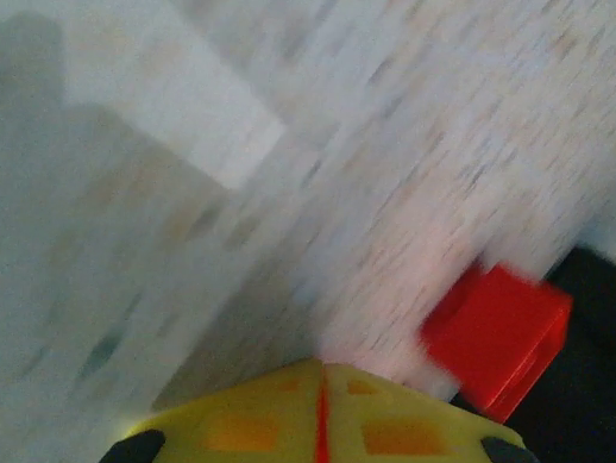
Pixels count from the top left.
The camera is separated from the red brick at pixel (496, 336) by 11.4 cm.
The camera is separated from pixel (433, 131) by 7.7 cm.
The camera is separated from pixel (486, 43) by 7.4 cm.
The camera is separated from pixel (471, 187) by 9.9 cm.
The camera is separated from pixel (401, 345) by 12.0 cm.
The camera is separated from pixel (293, 168) by 6.0 cm.
The camera is separated from pixel (353, 148) by 6.6 cm.
